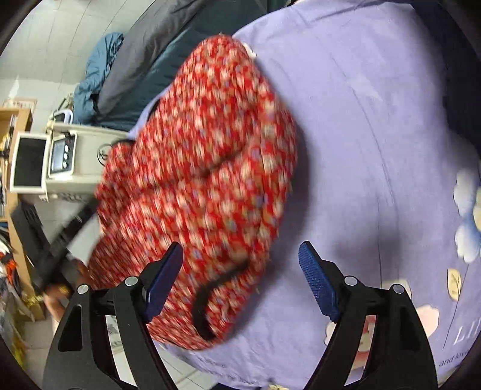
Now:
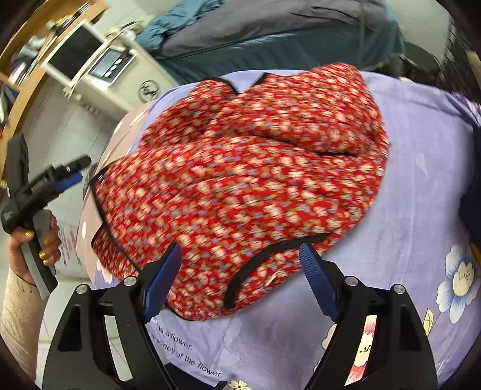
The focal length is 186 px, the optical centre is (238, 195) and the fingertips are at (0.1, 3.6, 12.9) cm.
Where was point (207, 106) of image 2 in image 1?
[119, 173]
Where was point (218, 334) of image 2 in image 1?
[236, 350]
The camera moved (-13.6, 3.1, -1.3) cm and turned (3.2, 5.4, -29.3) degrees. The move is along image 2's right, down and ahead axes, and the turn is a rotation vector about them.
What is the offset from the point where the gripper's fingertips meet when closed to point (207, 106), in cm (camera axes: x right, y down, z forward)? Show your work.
Same point in image 1: (119, 173)
Lens distortion: too large to triangulate
Depth ≈ 27.6 cm
Right of the camera ≈ -5.0 cm
Down from the camera ≈ -14.5 cm
Offset = (right, down, depth) - fingertips = (-5.0, -14.5, 27.6) - (0.1, 3.6, 12.9) = (-5.1, -18.1, 14.7) cm
Between the fingers? no
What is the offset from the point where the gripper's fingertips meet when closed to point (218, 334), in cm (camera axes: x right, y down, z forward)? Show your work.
Same point in image 1: (236, 350)
Lens distortion: too large to triangulate
Depth ≈ 23.0 cm
Right of the camera ≈ -3.2 cm
Down from the camera ≈ 21.9 cm
Offset = (right, down, depth) - fingertips = (-3.2, 21.9, 23.0) - (0.1, 3.6, 12.9) = (-3.3, 18.3, 10.1) cm
Between the fingers? no
